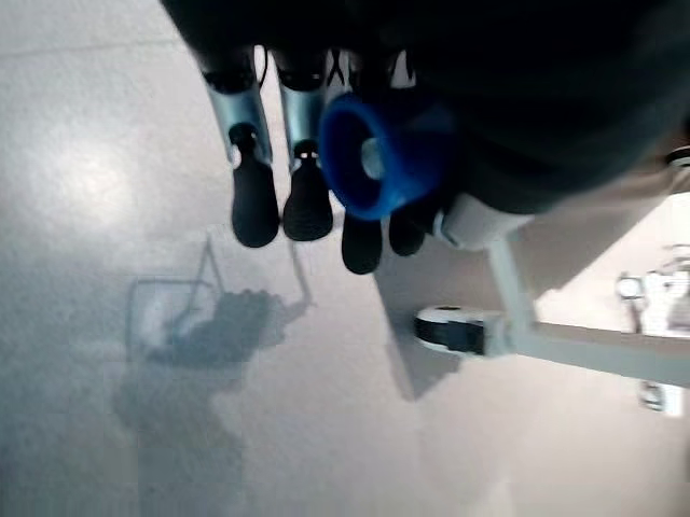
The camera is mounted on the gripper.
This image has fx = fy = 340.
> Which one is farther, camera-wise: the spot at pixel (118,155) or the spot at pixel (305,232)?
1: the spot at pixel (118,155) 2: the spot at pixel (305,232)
1
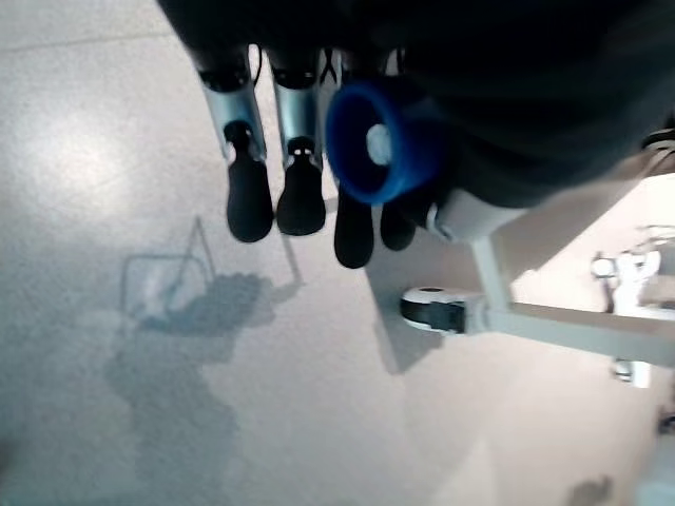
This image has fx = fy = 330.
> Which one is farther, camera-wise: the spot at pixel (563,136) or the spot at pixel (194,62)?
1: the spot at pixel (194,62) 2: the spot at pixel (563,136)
1
